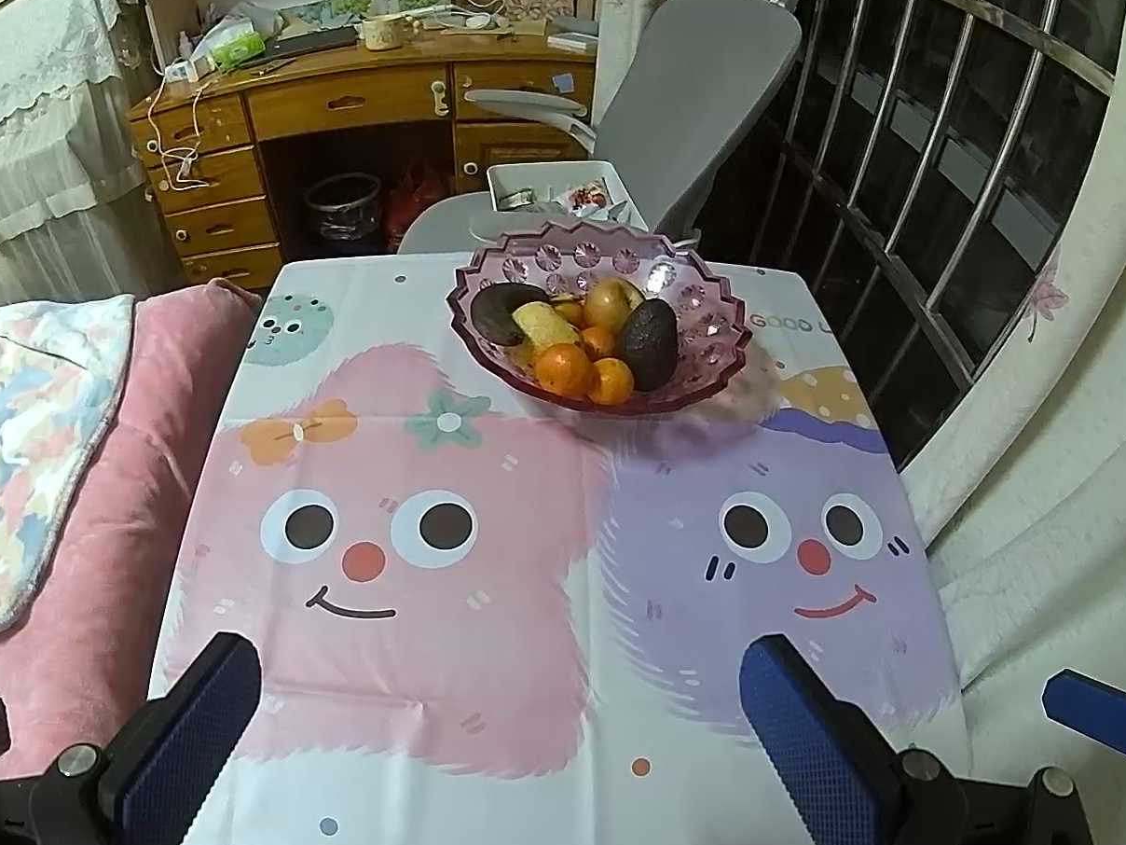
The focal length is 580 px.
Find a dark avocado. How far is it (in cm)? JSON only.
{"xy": [652, 343], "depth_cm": 45.1}
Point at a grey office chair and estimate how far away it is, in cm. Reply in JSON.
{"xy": [691, 96], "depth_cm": 66.7}
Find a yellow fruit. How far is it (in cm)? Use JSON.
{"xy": [545, 327], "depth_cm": 46.1}
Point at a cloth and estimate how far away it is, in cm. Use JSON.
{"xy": [459, 591], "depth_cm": 41.4}
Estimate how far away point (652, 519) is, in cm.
44.5
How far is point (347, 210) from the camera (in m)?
1.507
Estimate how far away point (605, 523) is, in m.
0.444
